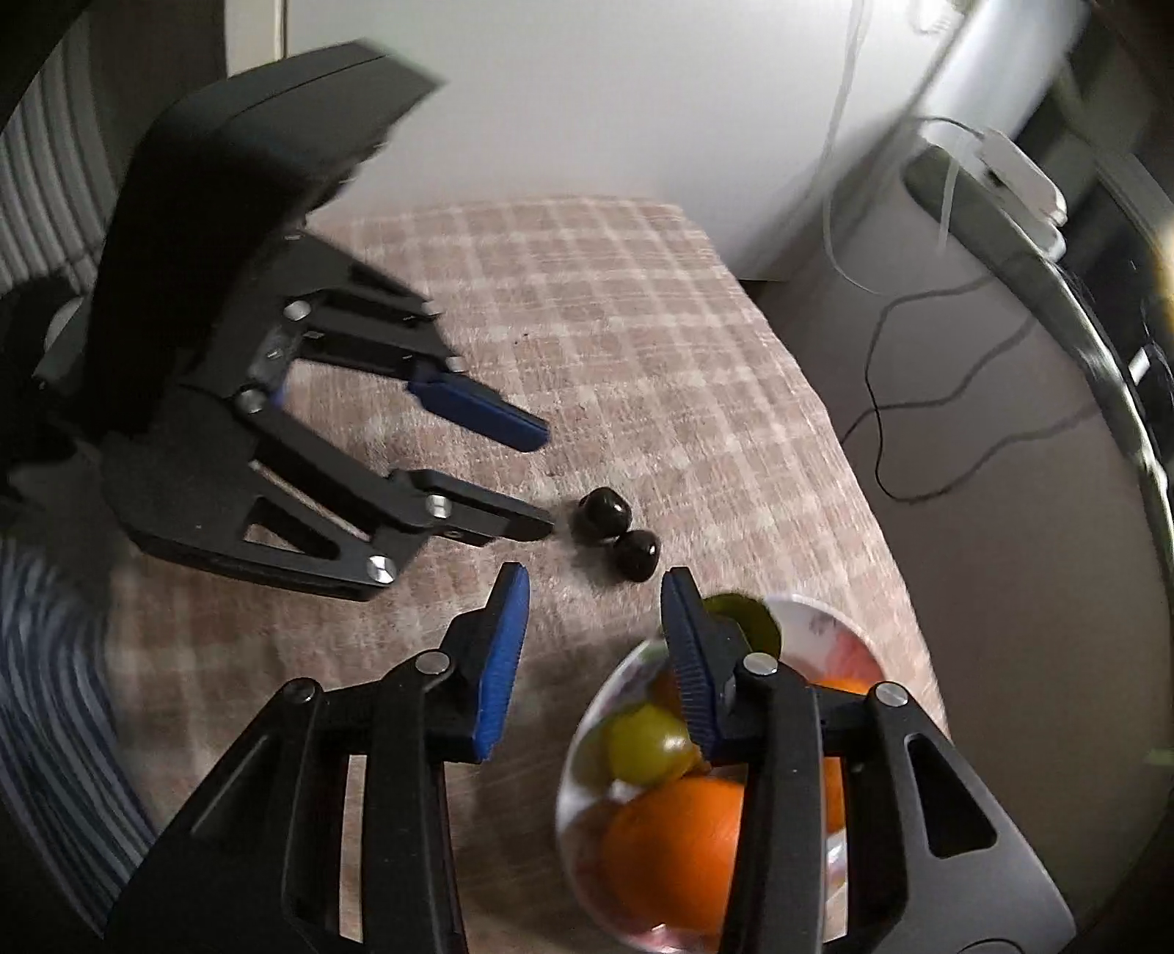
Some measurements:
Would pulling the plate at x=821, y=643 to the left bring it closer to the centre of the photo?
yes
In a 1x2 grid whose cells are indexed by increasing x, which cell contains the plate at x=821, y=643, column 1 or column 0?
column 1
